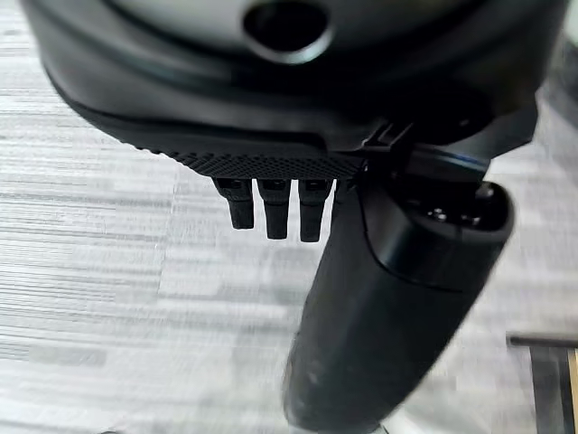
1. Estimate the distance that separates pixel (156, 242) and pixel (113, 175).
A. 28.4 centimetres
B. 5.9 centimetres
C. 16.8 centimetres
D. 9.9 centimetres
C
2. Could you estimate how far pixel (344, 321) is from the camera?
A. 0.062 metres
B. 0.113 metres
A
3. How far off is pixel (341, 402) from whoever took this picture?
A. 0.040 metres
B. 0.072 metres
B
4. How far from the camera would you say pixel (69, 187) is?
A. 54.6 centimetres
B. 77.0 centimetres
A
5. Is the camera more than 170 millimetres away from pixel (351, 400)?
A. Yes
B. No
B
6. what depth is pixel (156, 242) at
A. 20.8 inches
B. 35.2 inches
A
